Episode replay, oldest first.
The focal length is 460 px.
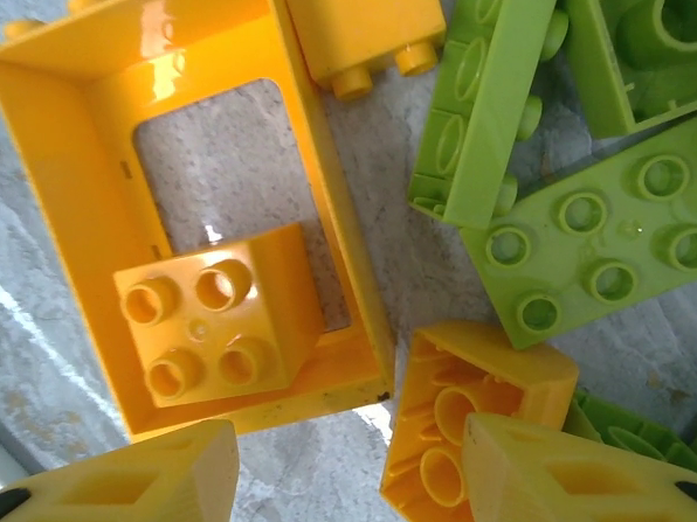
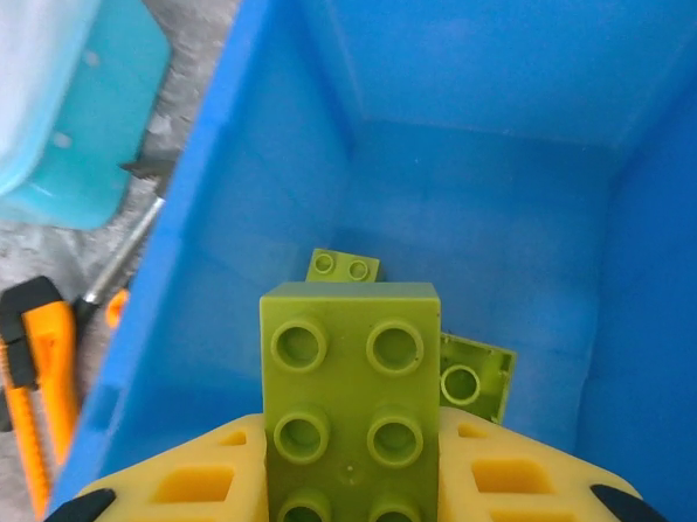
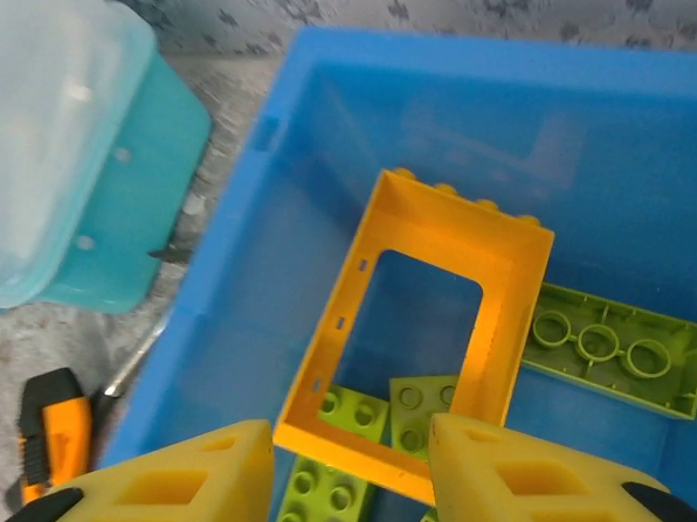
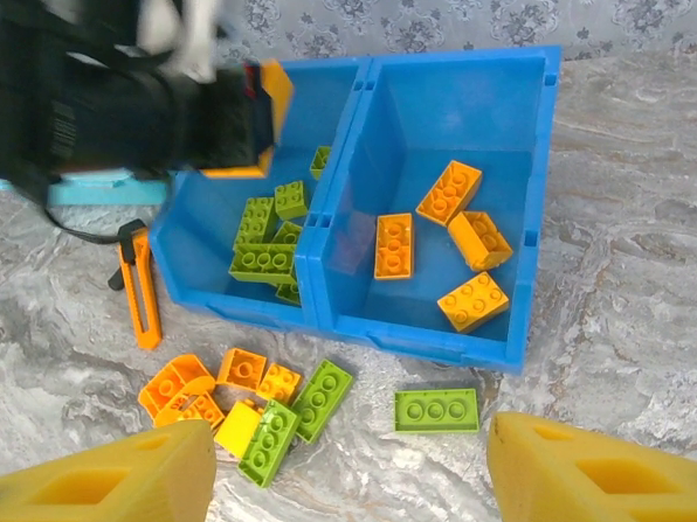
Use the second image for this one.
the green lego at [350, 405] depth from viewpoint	7.7 centimetres
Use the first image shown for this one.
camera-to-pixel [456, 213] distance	9.0 centimetres
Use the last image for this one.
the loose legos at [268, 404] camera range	37.9 centimetres
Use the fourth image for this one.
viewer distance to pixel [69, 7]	19.2 centimetres
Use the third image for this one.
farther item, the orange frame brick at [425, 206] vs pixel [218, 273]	the orange frame brick at [425, 206]
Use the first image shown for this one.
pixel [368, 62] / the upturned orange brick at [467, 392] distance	7.8 centimetres
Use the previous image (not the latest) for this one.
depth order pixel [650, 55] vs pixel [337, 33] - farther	pixel [337, 33]
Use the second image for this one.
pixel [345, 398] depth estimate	7.7 centimetres
